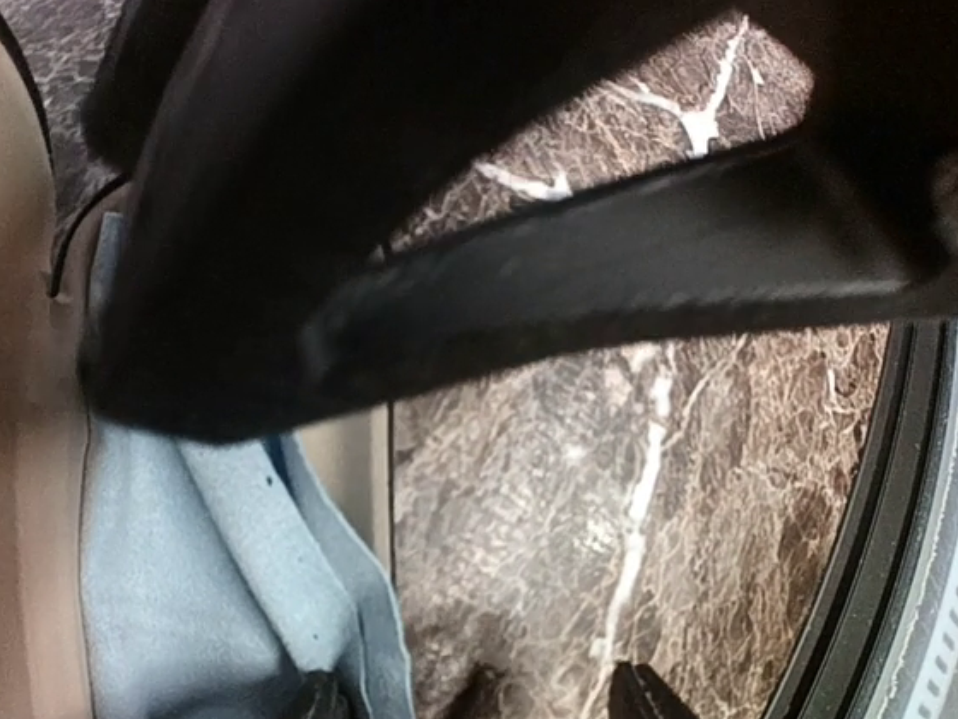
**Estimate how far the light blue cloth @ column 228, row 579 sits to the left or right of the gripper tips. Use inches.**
1.8 inches to the left

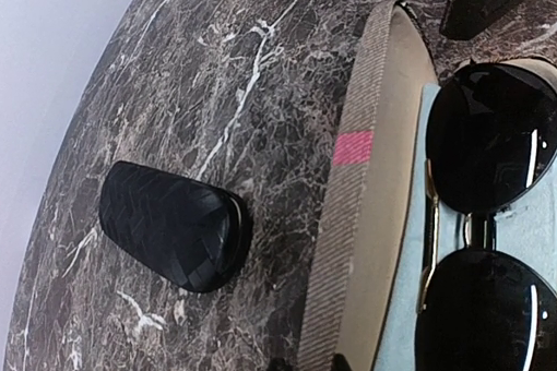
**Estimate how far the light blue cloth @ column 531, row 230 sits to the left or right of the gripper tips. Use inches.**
3.1 inches to the right

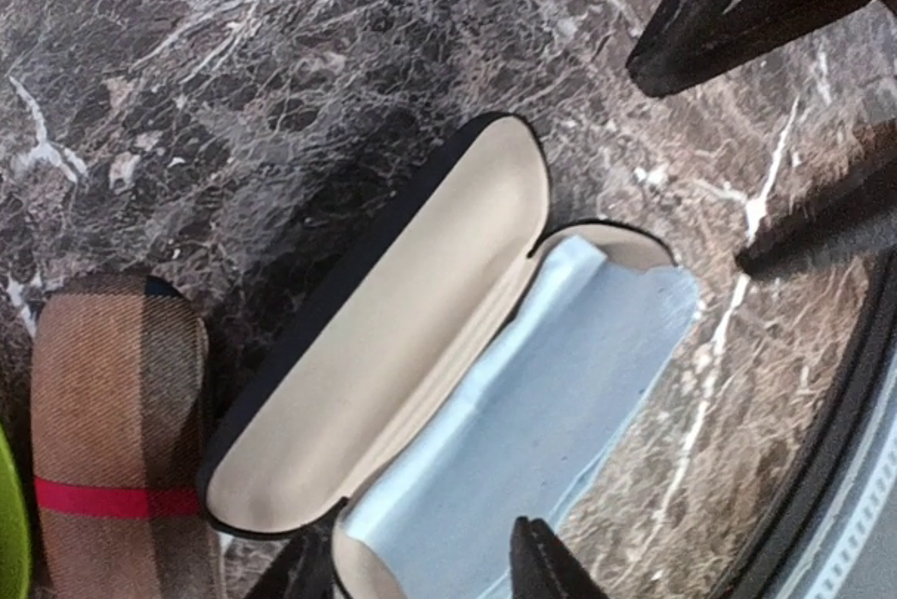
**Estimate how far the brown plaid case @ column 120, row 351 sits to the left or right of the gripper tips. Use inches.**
3.5 inches to the left

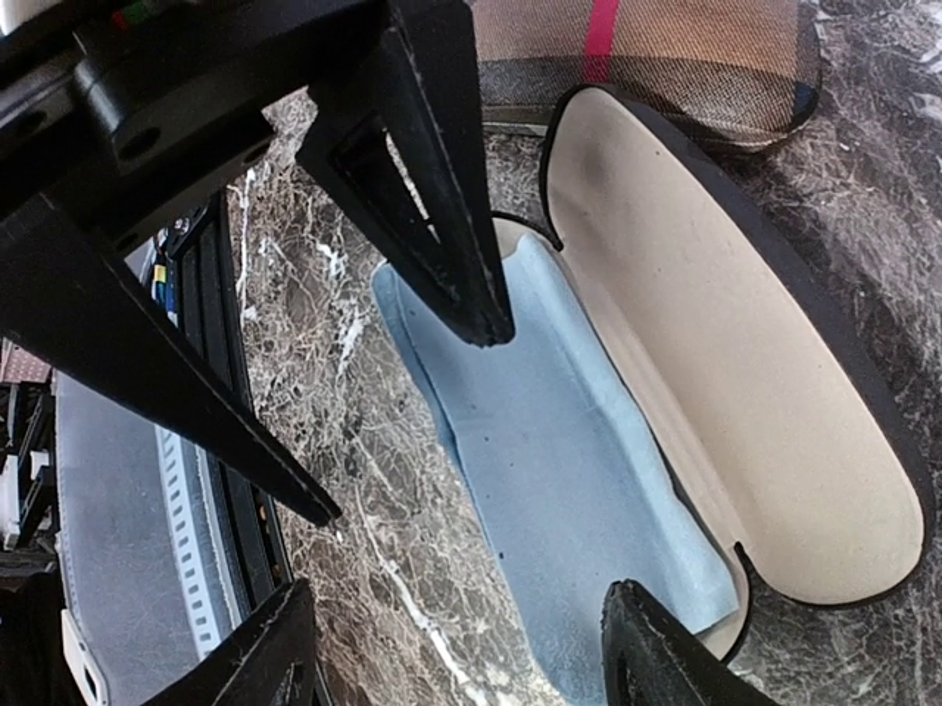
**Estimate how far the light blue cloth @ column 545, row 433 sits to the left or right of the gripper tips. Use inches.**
0.9 inches to the right

